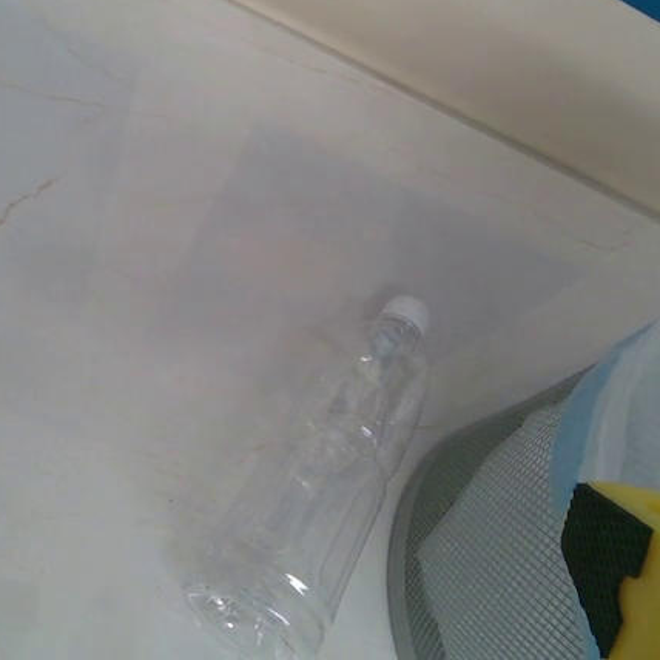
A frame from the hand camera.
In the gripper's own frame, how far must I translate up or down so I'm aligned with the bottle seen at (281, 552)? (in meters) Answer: Down 0.151 m.
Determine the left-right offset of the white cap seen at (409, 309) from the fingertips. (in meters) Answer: Right 0.089 m.
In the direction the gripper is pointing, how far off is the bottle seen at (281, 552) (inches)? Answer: 4.8 in.
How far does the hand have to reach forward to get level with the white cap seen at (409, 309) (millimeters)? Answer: 249 mm.
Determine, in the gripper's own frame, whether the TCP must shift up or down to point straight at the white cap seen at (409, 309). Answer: Down.
